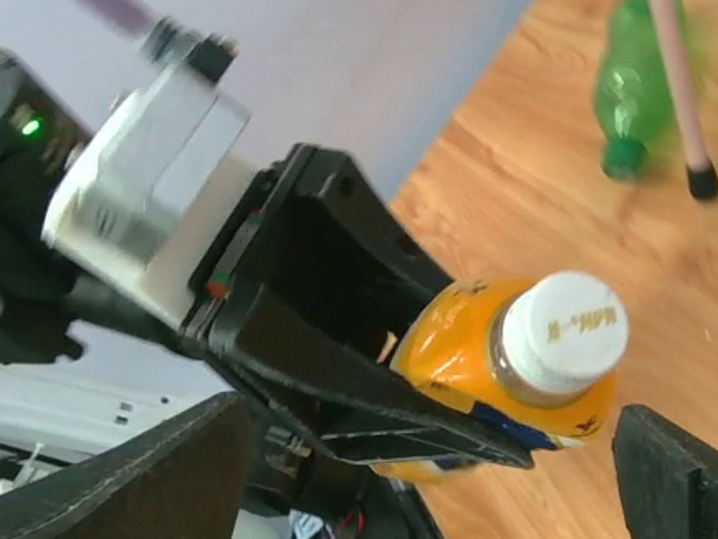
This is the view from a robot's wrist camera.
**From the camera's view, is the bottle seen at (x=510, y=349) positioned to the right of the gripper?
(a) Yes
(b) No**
(a)

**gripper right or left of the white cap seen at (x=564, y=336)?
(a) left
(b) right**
(a)

